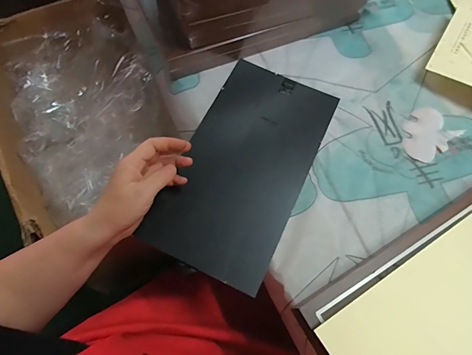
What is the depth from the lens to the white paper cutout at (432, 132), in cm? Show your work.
Edge pixels: (404, 121), (447, 150)
Actual span parallel to the image plane ≈ 7.6 cm
Span in pixels = √((447 − 404)² + (150 − 121)²) = 52 px
Focal length ≈ 340 px
Distance = focal length × actual span ÷ span in pixels = 340 × 7.6 ÷ 52 = 49.7 cm
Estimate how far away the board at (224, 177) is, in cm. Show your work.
Edge pixels: (291, 79), (195, 268)
Actual span parallel to the image plane ≈ 29.9 cm
Span in pixels = √((291 − 195)² + (268 − 79)²) = 212 px
Distance = focal length × actual span ÷ span in pixels = 340 × 29.9 ÷ 212 = 48.0 cm
